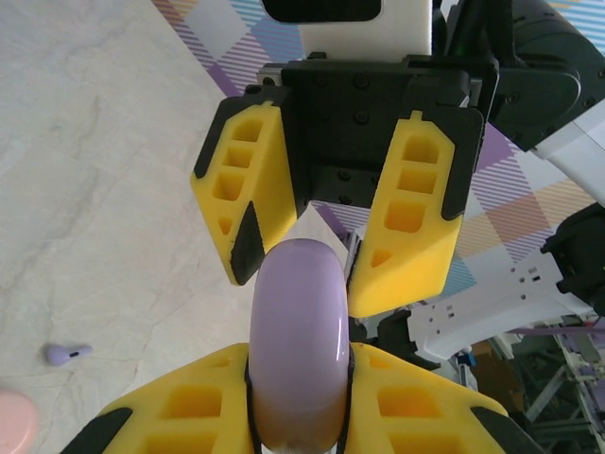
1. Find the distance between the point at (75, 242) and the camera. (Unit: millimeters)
About 337 mm
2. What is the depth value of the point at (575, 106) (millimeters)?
About 204 mm
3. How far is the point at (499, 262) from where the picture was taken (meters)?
About 0.780 m
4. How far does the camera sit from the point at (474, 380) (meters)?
About 0.968 m
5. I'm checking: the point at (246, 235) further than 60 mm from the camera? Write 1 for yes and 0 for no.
1
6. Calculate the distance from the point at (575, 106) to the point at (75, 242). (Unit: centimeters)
About 39.0 cm
